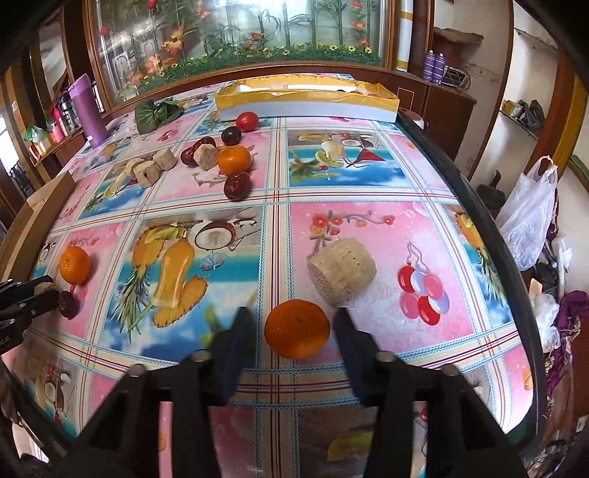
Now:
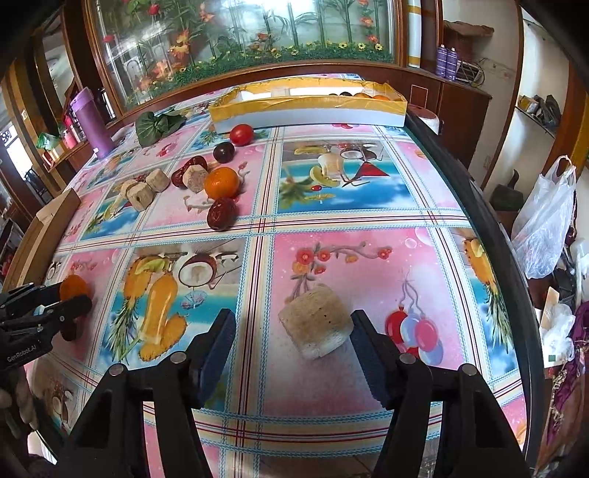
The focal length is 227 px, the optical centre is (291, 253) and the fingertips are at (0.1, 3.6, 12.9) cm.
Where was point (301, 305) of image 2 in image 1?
[332, 250]
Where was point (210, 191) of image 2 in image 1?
[223, 166]
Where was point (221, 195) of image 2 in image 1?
[234, 169]
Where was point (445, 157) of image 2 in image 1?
[434, 149]
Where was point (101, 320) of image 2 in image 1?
[106, 291]
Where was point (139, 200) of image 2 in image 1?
[147, 176]
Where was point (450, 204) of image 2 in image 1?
[441, 186]
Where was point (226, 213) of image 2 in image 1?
[244, 183]
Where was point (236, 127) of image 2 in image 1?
[243, 114]
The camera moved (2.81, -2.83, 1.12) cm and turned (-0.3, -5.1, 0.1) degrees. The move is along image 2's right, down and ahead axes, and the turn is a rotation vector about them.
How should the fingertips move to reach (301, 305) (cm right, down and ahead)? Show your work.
Same point in image 1: (332, 250)
Lens distortion: small
Corrected for the turn = (332, 250) rotated by (0.3, 5.1, -0.1) degrees = (353, 249)
Shift in y = 249 - 305 = -56 px
Pixels from centre = 249 - 253 = -4 px
Depth = (focal length * move down - pixels from centre * move ahead) / shift = (227 * (-2.83) - (-4) * 1.12) / (-56) = (-642.41 - (-4.48)) / (-56) = -637.93 / (-56) = 11.4 cm
Right of the camera = (x - centre x) * depth / focal length = (301 - 291) * 11.4 / 227 = 0.5 cm
Down from the camera = (y - centre y) * depth / focal length = (305 - 253) * 11.4 / 227 = 2.6 cm
Offset = (right, down, depth) - fingertips = (0.5, 2.6, 11.4) - (0.1, 3.6, 12.9) = (0.4, -1.0, -1.5) cm
Between the fingers? maybe
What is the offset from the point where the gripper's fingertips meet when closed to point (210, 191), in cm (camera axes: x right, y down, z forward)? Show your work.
Same point in image 1: (223, 166)
Lens distortion: small
Corrected for the turn = (223, 166) rotated by (0.3, 5.1, -0.1) degrees = (244, 167)
Shift in x = 244 - 210 = 34 px
Pixels from centre = 244 - 291 = -47 px
Depth = (focal length * move right - pixels from centre * move ahead) / shift = (227 * 2.81 - (-47) * 1.12) / 34 = (637.87 - (-52.64)) / 34 = 690.51 / 34 = 20.3 cm
Right of the camera: about -7.8 cm
Down from the camera: about -6.0 cm
Offset = (right, down, depth) - fingertips = (-7.8, -6.0, 20.3) - (0.1, 3.6, 12.9) = (-7.9, -9.6, 7.4) cm
Between the fingers? no
